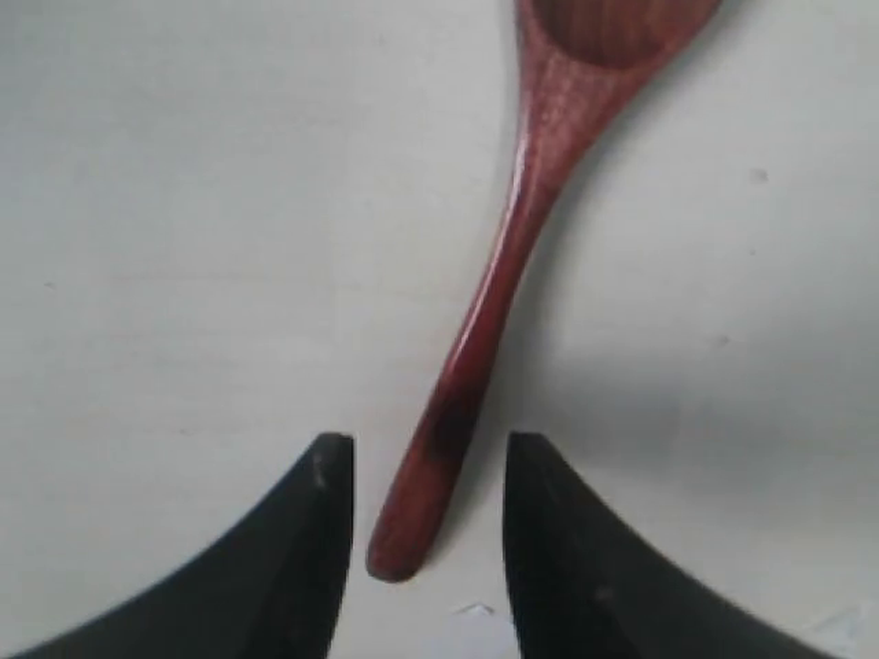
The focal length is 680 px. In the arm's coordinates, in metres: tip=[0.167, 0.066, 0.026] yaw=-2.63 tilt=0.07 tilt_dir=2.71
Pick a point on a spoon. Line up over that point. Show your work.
Spoon: pixel (587, 51)
Where the gripper would land: (428, 393)
Offset right in the image: about 0.028 m
Offset up in the image: about 0.069 m
Image right, in the arm's axes = (cos(yaw), sin(yaw)) = (cos(-2.63), sin(-2.63)) = (-0.872, -0.490)
Image up, in the arm's axes = (-sin(yaw), cos(yaw)) = (0.490, -0.872)
Move = offset right * image right + offset up * image up = 0.028 * (-0.872, -0.490) + 0.069 * (0.490, -0.872) = (0.009, -0.074) m
Target = tip + move = (0.167, 0.066) + (0.009, -0.074) = (0.176, -0.008) m
Length of the move = sqrt(0.009^2 + (-0.074)^2) = 0.075 m
Lined up to begin with (within 0.02 m)? 0.075 >= 0.02, so no
